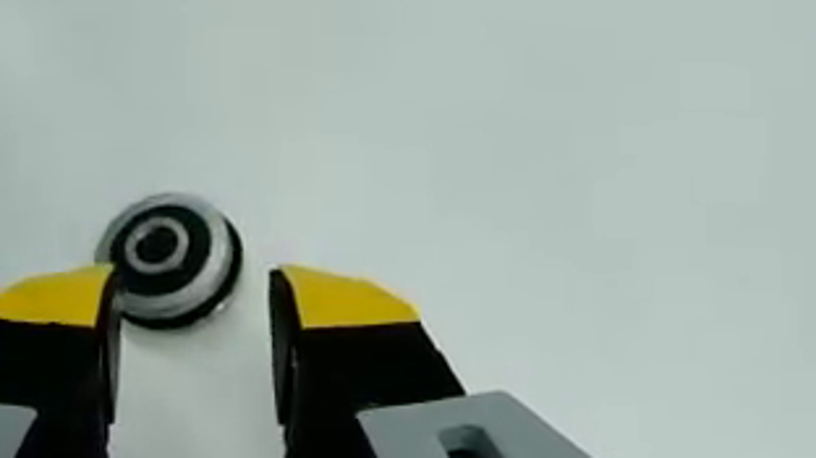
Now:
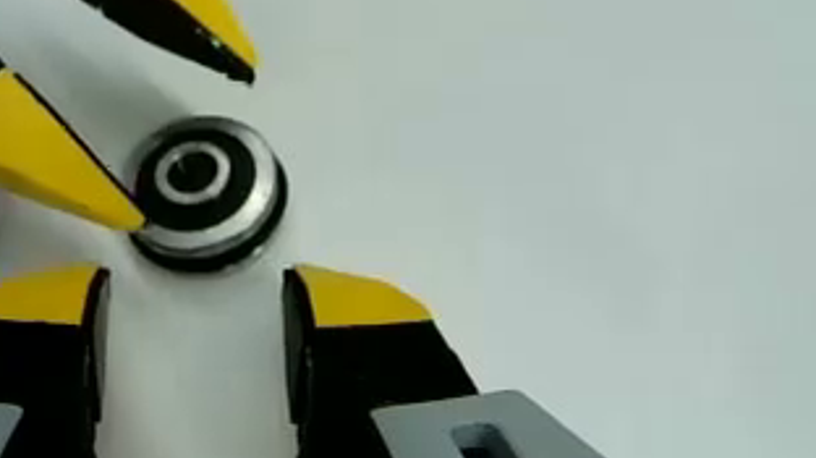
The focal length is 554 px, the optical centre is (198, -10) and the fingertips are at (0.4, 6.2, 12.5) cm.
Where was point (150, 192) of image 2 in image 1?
[121, 264]
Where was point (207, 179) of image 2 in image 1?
[170, 250]
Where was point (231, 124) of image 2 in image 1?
[190, 199]
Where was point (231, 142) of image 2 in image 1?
[189, 216]
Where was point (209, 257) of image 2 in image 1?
[176, 316]
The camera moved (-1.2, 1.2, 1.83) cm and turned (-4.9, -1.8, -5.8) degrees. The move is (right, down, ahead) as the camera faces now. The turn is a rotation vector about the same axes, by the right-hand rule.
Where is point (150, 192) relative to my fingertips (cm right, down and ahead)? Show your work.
Match in image 1: (121, 264)
Lens distortion: too large to triangulate
Depth: about 13.1 cm
Right of the camera: about -1.2 cm
Down from the camera: about 5.0 cm
Offset = (right, down, depth) - fingertips = (-1.2, 5.0, 13.1) - (0.4, 6.2, 12.5) = (-1.6, -1.2, 0.6) cm
Between the fingers? maybe
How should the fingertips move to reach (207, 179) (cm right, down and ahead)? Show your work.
Match in image 1: (170, 250)
Lens distortion: too large to triangulate
Depth: about 13.1 cm
Right of the camera = (x - centre x) * depth / focal length = (207 - 198) * 13.1 / 554 = 0.2 cm
Down from the camera = (y - centre y) * depth / focal length = (179 - (-10)) * 13.1 / 554 = 4.5 cm
Offset = (right, down, depth) - fingertips = (0.2, 4.5, 13.1) - (0.4, 6.2, 12.5) = (-0.2, -1.7, 0.6) cm
Between the fingers? maybe
